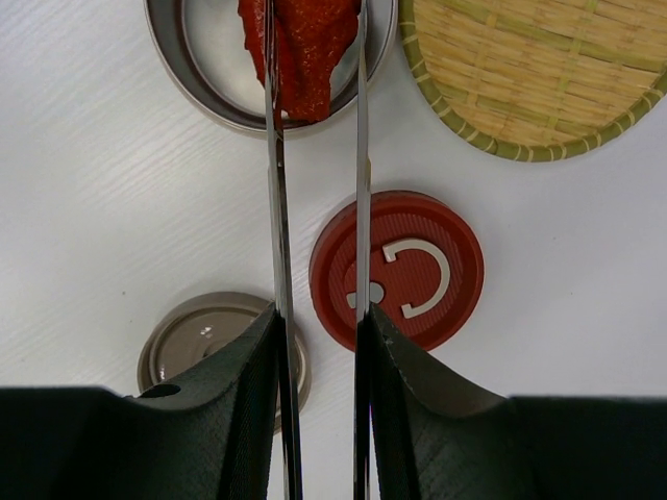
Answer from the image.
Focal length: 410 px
Let me know the depth of the spot at pixel (137, 171). Use millimetres. Answer in a sentence. Answer: Relative to the camera, the spot at pixel (137, 171) sits at a depth of 242 millimetres.
Between the spot at pixel (641, 356) and the spot at pixel (614, 61), which is nearer the lens? Answer in a sentence. Answer: Between the spot at pixel (614, 61) and the spot at pixel (641, 356), the one that comes first in depth is the spot at pixel (614, 61).
Check if the spot at pixel (637, 300) is closer to camera than the spot at pixel (471, 56). Answer: no
What's the camera's distance to the spot at pixel (357, 269), in millimetres? Answer in a sentence. Answer: The z-distance from the camera to the spot at pixel (357, 269) is 261 millimetres.
Estimate the camera's range to the spot at pixel (152, 364). Use millimetres. Answer in a sentence. Answer: From where the picture was taken, the spot at pixel (152, 364) is about 276 millimetres away.
Report the point-to-point distance between the spot at pixel (471, 56) and the spot at pixel (152, 364). Use millimetres. Answer in a sentence. Answer: The segment joining the spot at pixel (471, 56) and the spot at pixel (152, 364) has a length of 278 millimetres.
For the log: distance between the spot at pixel (637, 300) and the spot at pixel (614, 61), in millimetres? Answer in a sentence. Answer: The Euclidean distance from the spot at pixel (637, 300) to the spot at pixel (614, 61) measures 179 millimetres.
